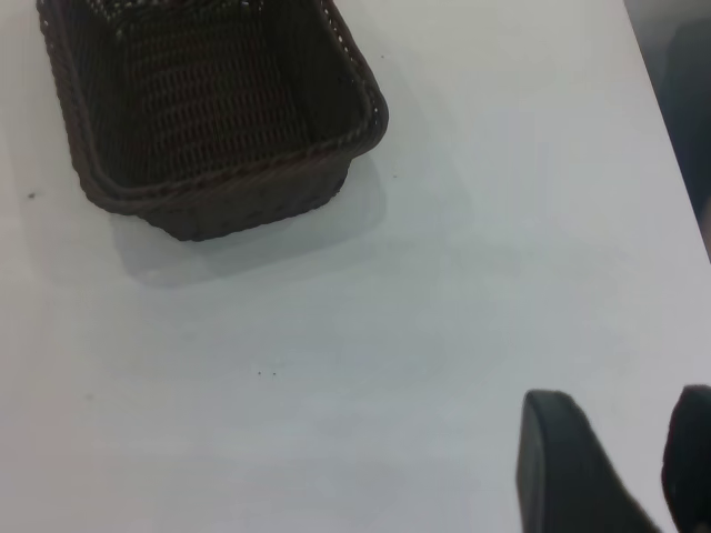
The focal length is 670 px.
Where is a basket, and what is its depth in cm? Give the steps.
Pixel: (222, 183)
Opposite edges: (63, 120), (388, 120)
Size in pixels = 388 - 63 = 325 px
Physical size ≈ 20.4 cm
Depth = focal length * physical size / size in pixels = 670 * 20.4 / 325 = 42.1 cm
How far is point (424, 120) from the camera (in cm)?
58.5
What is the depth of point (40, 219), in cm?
51.1
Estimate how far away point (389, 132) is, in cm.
57.6
